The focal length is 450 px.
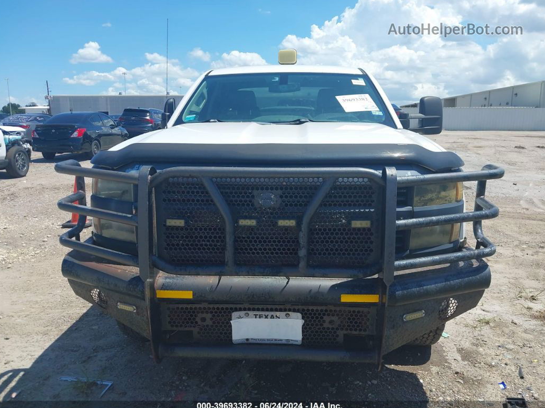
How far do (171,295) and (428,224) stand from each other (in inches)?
54.9

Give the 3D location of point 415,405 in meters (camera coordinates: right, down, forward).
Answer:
(0.89, 1.26, 2.80)

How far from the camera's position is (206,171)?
7.51 feet

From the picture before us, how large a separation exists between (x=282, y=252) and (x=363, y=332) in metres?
0.62

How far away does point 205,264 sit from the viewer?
2423 millimetres

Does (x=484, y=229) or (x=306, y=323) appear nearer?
(x=306, y=323)

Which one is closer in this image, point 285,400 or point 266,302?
point 266,302

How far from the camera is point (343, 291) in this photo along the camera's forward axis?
7.45 ft

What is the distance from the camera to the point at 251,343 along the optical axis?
2448 mm

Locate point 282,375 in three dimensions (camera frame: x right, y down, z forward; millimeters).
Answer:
(67, 1183, 3089)

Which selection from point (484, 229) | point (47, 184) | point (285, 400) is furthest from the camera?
point (47, 184)

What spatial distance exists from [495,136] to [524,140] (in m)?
3.59

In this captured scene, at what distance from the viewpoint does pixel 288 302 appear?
229 cm

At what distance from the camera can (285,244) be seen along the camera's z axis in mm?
2385

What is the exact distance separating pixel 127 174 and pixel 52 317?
2.32 m

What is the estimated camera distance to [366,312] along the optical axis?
2.38m

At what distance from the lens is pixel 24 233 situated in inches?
255

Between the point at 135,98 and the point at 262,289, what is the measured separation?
48097 mm

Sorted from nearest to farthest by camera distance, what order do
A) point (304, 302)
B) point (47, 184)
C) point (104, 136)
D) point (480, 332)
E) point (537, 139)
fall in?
point (304, 302), point (480, 332), point (47, 184), point (104, 136), point (537, 139)

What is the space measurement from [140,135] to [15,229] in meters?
4.48

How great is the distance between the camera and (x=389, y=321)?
2.35 meters

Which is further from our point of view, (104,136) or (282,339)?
(104,136)

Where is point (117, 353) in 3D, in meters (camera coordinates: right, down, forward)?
(-1.18, 1.14, 3.40)
